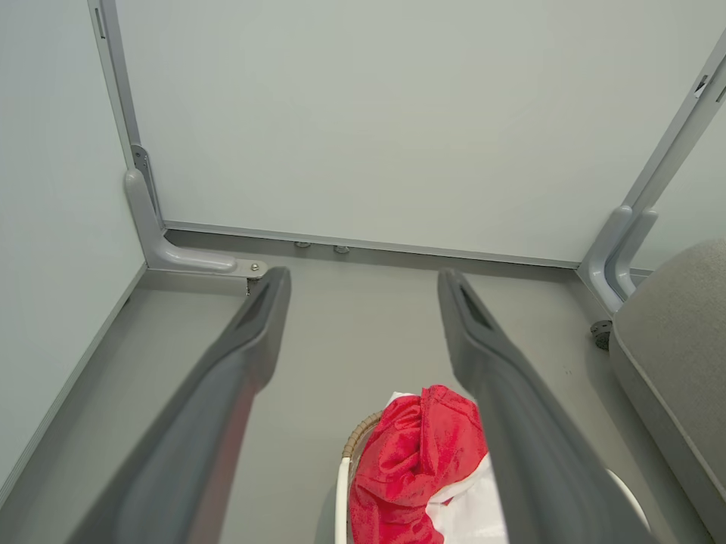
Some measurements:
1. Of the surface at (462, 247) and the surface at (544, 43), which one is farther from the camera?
The surface at (462, 247).
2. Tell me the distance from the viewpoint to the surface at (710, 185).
Roughly 0.743 metres.
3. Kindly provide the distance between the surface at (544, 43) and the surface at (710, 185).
Roughly 0.502 metres.
